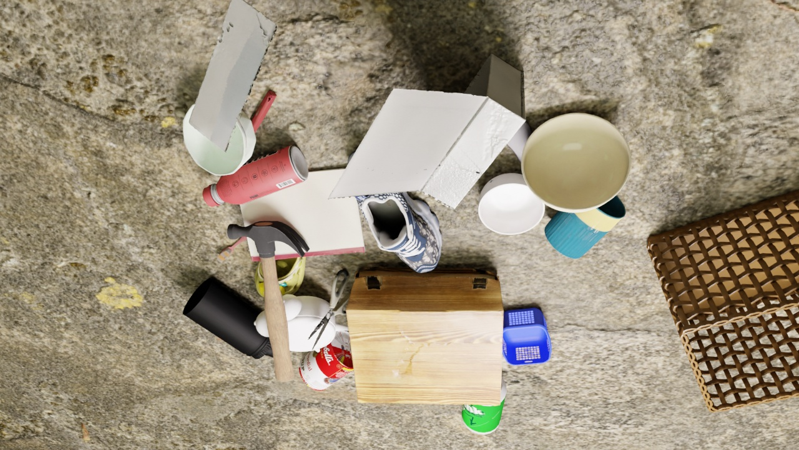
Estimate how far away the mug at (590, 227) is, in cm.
93.5
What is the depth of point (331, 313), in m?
1.075
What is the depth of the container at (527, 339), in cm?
113.0
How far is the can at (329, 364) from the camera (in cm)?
121.8
